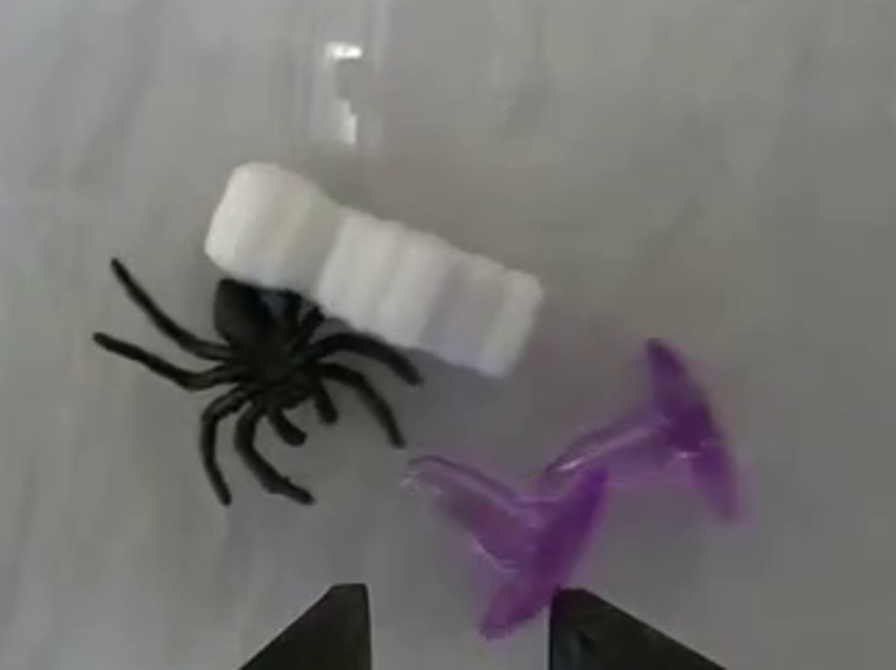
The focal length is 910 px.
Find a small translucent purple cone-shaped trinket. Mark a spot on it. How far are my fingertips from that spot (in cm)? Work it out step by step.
Where the fingertips would meet: at (465, 627), depth ~ 11.0 cm
Small translucent purple cone-shaped trinket: at (662, 445), depth ~ 11.4 cm
Ahead = object depth - fingertip depth = 11.4 - 11.0 = 0.4 cm
Right of the fingertips ~ 2.5 cm
Down from the fingertips ~ -2.2 cm
Straight-line distance = sqrt(ahead**2 + right**2 + down**2) = sqrt(0.4**2 + 2.5**2 + (-2.2)**2) = 3.4 cm
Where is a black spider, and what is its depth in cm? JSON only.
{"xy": [277, 372], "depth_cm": 10.0}
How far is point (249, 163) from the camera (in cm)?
10.0
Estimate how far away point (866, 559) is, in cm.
12.4
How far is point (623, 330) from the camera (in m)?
0.111
